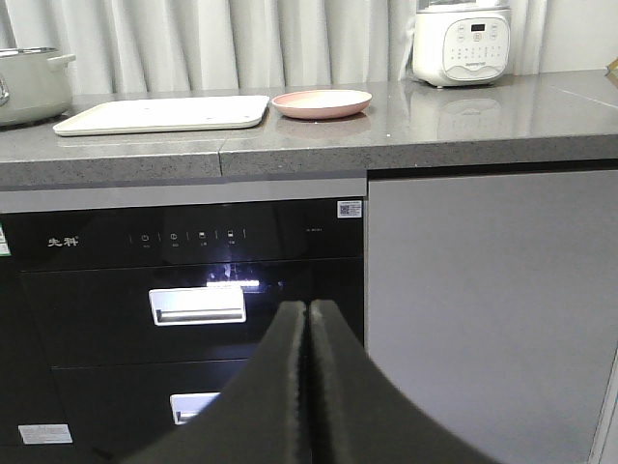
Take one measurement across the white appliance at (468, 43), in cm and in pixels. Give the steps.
Real size ≈ 22.1 cm
Edge pixels: (413, 43), (509, 43)
Apparent size = 509 - 413 = 96 px
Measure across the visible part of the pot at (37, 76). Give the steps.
Real size ≈ 13.6 cm
Edge pixels: (37, 48), (37, 119)
Apparent size = 119 - 48 = 71 px
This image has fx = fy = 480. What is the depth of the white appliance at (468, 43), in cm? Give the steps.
Depth = focal length × real size / apparent size = 480 × 22.1 / 96 = 110.5 cm
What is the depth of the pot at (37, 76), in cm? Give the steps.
Depth = focal length × real size / apparent size = 480 × 13.6 / 71 = 91.9 cm
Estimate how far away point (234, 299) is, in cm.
85.8
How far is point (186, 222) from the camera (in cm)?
79.7
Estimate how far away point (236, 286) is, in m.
0.848
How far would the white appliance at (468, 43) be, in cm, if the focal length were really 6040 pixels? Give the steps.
Depth = focal length × real size / apparent size = 6040 × 22.1 / 96 = 1390.5 cm
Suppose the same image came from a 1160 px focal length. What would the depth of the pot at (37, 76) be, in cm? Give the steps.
Depth = focal length × real size / apparent size = 1160 × 13.6 / 71 = 222.2 cm
